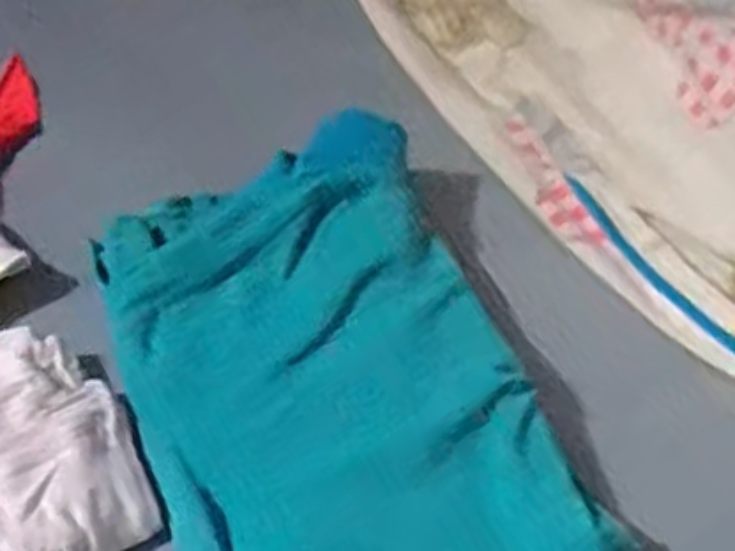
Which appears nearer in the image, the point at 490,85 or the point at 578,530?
the point at 578,530

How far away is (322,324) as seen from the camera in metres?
0.662

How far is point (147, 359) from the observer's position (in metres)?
0.653

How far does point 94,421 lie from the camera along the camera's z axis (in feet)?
1.982

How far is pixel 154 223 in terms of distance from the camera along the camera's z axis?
707mm

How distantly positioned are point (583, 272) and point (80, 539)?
0.344m

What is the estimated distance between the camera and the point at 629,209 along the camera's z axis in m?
0.747

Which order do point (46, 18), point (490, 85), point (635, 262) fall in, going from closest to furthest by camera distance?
point (635, 262) → point (490, 85) → point (46, 18)

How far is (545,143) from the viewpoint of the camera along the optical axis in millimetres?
771

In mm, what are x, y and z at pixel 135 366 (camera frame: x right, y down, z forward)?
(-135, 53, 652)

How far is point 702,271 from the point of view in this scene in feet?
2.337

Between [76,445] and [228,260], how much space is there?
0.487 feet

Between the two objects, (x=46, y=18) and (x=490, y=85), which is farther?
(x=46, y=18)

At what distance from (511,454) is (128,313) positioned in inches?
9.11

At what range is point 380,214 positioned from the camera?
2.302 ft

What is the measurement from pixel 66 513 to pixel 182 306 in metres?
0.148

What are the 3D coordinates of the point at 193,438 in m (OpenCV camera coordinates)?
(-0.096, 0.090, 0.623)

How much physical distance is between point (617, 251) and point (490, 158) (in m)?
0.104

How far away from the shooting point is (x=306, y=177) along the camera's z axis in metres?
0.703

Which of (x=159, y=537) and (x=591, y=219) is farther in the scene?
(x=591, y=219)

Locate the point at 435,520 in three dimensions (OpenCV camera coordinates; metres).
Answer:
(0.035, 0.128, 0.601)

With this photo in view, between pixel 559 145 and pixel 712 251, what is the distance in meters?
0.126

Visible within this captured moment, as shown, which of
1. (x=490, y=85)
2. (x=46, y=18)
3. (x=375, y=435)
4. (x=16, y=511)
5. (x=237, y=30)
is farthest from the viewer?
(x=237, y=30)
